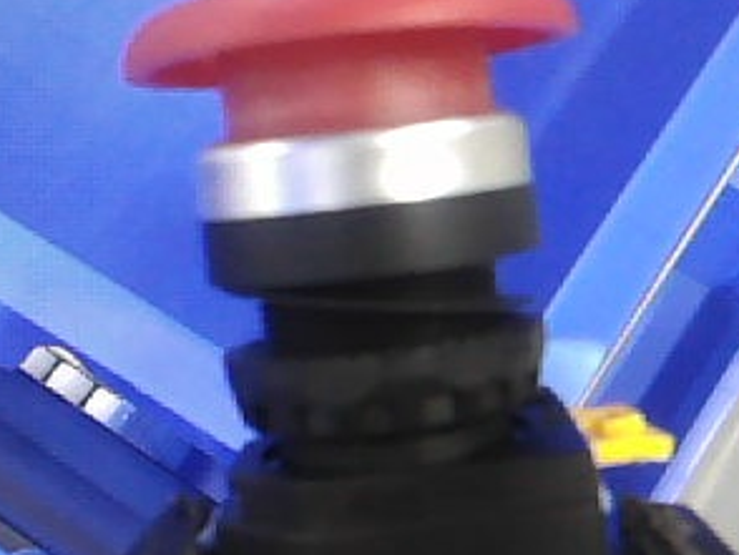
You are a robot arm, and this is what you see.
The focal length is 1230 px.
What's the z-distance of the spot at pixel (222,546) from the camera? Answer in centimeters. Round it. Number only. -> 11
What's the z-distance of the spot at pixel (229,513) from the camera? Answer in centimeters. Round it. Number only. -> 11
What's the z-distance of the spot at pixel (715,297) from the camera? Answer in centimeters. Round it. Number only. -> 97
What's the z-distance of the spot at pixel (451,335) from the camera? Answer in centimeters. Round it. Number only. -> 11
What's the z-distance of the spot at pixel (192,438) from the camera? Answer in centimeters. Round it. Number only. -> 24
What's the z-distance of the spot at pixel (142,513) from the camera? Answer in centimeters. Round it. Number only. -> 36
